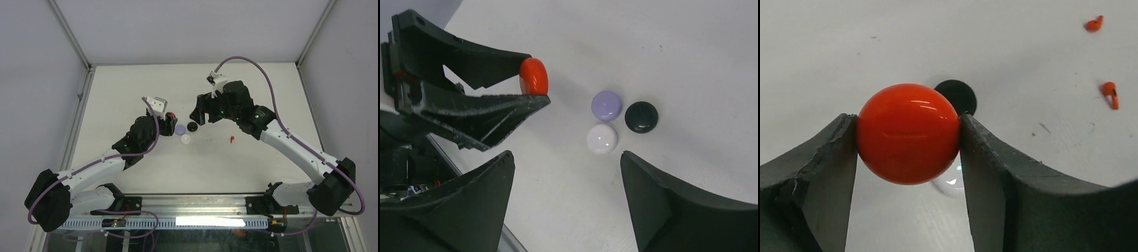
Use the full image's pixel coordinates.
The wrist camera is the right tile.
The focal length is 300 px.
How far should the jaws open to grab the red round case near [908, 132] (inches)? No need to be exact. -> Side to side, the width of the red round case near [908, 132] is about 2 inches.
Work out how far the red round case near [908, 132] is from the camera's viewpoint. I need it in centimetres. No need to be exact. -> Measured from the camera, the red round case near [908, 132] is 13 centimetres away.
